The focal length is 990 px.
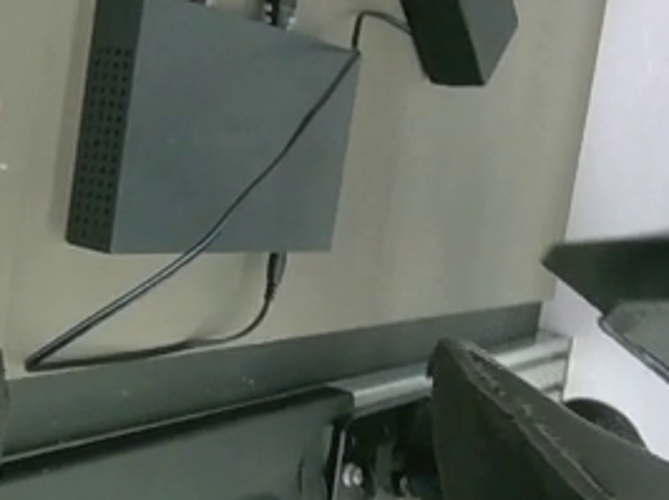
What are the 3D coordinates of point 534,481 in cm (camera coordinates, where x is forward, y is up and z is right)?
(10.4, -2.4, 2.0)

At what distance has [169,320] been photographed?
17.12 inches

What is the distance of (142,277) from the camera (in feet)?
1.36

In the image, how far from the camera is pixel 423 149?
0.61 m

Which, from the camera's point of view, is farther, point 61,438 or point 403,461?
point 403,461

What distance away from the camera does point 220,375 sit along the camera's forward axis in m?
0.49

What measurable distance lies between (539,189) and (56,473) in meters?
0.51

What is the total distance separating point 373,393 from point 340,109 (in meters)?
0.21

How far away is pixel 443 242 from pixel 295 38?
0.26m

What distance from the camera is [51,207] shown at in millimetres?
362

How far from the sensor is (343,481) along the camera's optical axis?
1.918ft

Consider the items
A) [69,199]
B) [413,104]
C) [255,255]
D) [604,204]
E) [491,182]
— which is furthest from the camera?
[604,204]

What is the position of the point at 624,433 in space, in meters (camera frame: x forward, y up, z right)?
(0.596, -0.106, 0.167)

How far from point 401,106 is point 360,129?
0.148 feet

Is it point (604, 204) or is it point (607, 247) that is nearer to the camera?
point (607, 247)

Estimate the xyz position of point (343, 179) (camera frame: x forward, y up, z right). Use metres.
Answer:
(0.539, 0.038, 0.004)

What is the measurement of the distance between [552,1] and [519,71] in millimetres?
67

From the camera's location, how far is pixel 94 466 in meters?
0.41

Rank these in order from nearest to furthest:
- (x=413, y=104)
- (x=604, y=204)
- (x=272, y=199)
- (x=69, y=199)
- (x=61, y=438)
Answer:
(x=69, y=199) < (x=61, y=438) < (x=272, y=199) < (x=413, y=104) < (x=604, y=204)

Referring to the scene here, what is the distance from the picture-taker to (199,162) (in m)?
0.39

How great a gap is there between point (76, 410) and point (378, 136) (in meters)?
0.24

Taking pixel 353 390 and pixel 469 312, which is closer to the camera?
pixel 353 390

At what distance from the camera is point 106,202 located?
0.36m
